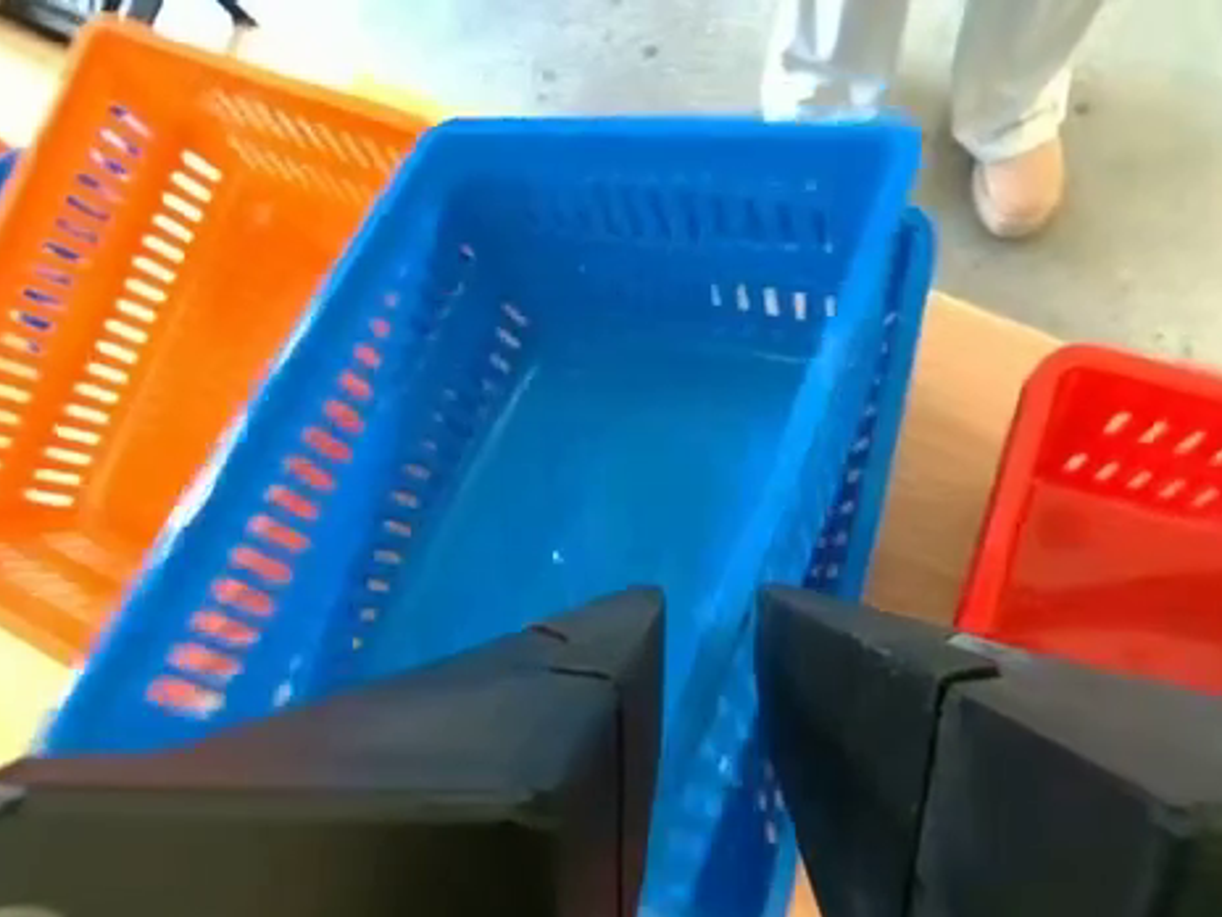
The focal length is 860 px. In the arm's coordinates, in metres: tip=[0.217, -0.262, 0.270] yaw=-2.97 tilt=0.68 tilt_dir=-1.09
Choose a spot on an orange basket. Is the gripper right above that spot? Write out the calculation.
Orange basket: at (201, 172)
Spot straight below the gripper: (712, 630)
Gap right in the image ≈ -0.175 m
Gap up in the image ≈ 0.162 m
Image right, in the arm's axes = (cos(yaw), sin(yaw)) = (cos(-2.97), sin(-2.97)) = (-0.985, -0.171)
Image up, in the arm's axes = (-sin(yaw), cos(yaw)) = (0.171, -0.985)
Move = gap right * image right + gap up * image up = -0.175 * (-0.985, -0.171) + 0.162 * (0.171, -0.985) = (0.200, -0.130) m
Goal = tip + move = (0.217, -0.262) + (0.200, -0.130) = (0.417, -0.392) m
Length of the move = sqrt(0.200^2 + (-0.130)^2) = 0.239 m
Lined up (within 0.02 m)? 0.239 >= 0.02, so no
